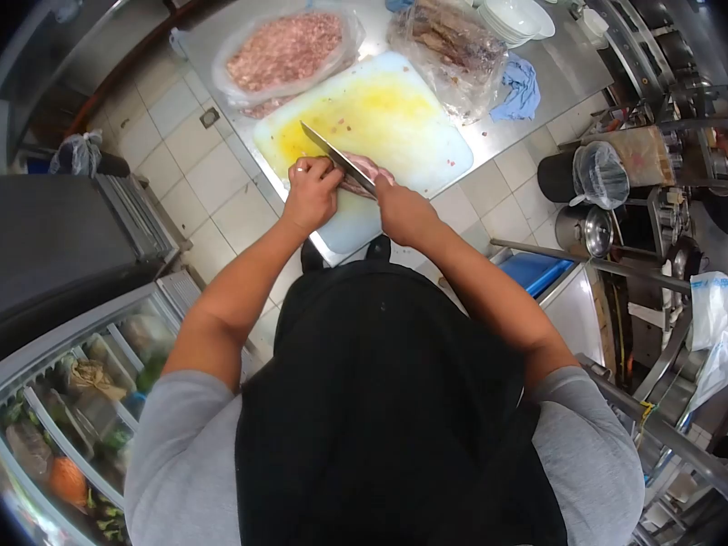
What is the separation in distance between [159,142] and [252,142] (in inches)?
49.51

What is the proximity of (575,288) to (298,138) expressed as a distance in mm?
1082

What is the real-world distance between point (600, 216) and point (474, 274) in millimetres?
1632

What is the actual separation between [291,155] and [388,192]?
0.738ft

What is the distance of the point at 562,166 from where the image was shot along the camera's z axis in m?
1.435

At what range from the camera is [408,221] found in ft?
1.404

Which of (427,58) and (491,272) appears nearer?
(491,272)

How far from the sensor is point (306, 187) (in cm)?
46.7

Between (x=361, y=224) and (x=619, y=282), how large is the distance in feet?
7.171

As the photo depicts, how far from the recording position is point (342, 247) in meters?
0.571

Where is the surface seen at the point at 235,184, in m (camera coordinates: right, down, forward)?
(-0.675, -0.463, 1.302)

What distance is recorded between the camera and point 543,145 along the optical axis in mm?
1472

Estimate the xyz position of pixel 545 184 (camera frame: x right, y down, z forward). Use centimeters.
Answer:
(119.0, -58.5, 150.0)

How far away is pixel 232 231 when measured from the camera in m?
1.337

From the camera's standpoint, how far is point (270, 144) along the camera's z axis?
50.5 cm

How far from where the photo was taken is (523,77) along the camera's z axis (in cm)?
53.5

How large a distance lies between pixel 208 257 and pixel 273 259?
1117 millimetres

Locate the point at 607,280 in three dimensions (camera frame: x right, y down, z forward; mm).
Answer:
(1982, 63, 1645)

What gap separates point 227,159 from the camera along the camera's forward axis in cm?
127.9
